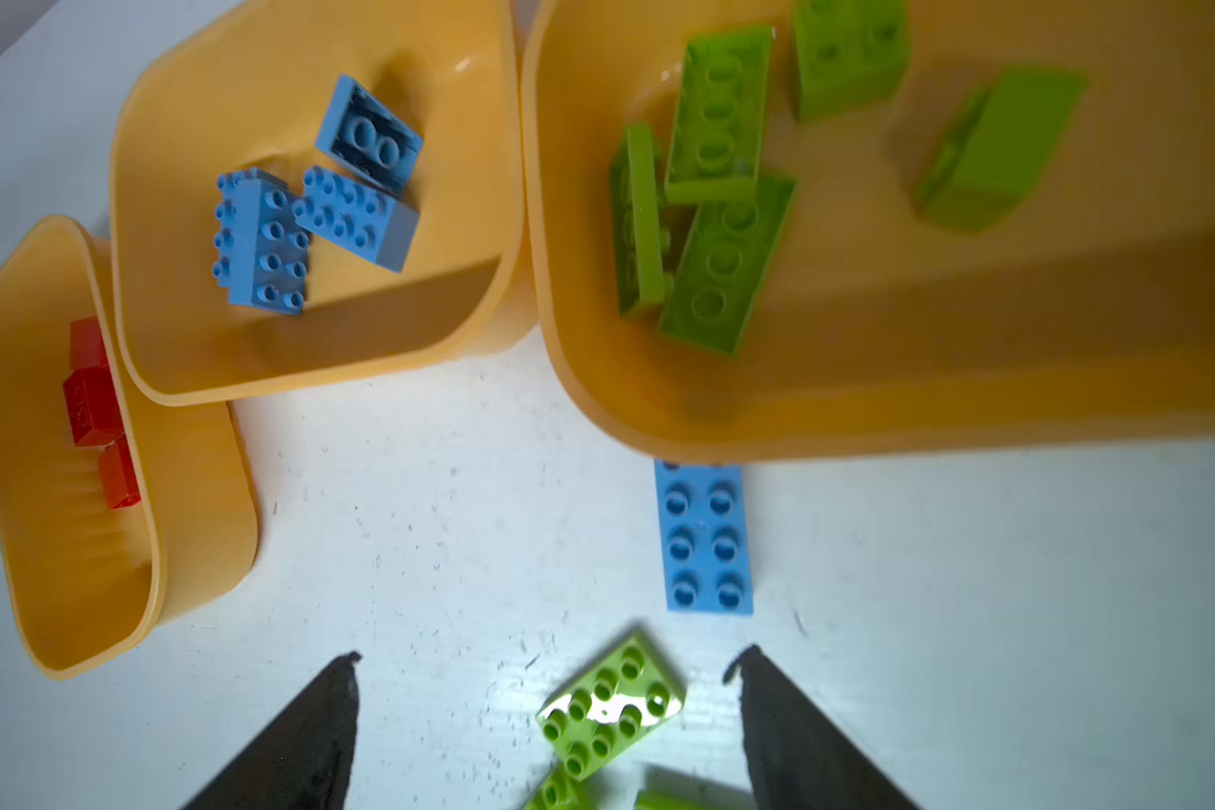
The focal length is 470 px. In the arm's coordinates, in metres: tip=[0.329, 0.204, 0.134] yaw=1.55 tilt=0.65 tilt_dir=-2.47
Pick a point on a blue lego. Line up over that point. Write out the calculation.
Blue lego: at (704, 532)
Going straight down, the gripper lands at: (658, 551)
Error right in the picture ≈ 0.018 m
Error up in the picture ≈ 0.008 m
Picture right, in the arm's axes = (cos(yaw), sin(yaw)) = (cos(1.55), sin(1.55)) = (0.021, 1.000)
Picture up, in the arm's axes = (-sin(yaw), cos(yaw)) = (-1.000, 0.021)
Move = error right × picture right + error up × picture up = 0.018 × (0.021, 1.000) + 0.008 × (-1.000, 0.021) = (-0.008, 0.018) m
Goal = tip + move = (0.329, 0.204) + (-0.008, 0.018) = (0.321, 0.222) m
Length of the move = √((-0.008)² + 0.018²) = 0.01970 m
Already lined up (within 0.02 m)? 0.01970 < 0.02, so yes
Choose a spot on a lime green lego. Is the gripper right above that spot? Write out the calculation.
Lime green lego: at (1006, 131)
Going straight down, the gripper lands at: (658, 551)
Error right in the picture ≈ 0.102 m
Error up in the picture ≈ 0.125 m
Picture right, in the arm's axes = (cos(yaw), sin(yaw)) = (cos(1.55), sin(1.55)) = (0.021, 1.000)
Picture up, in the arm's axes = (-sin(yaw), cos(yaw)) = (-1.000, 0.021)
Move = error right × picture right + error up × picture up = 0.102 × (0.021, 1.000) + 0.125 × (-1.000, 0.021) = (-0.123, 0.105) m
Goal = tip + move = (0.329, 0.204) + (-0.123, 0.105) = (0.206, 0.309) m
Length of the move = √((-0.123)² + 0.105²) = 0.162 m
Lined up (within 0.02 m)? 0.162 ≥ 0.02, so no
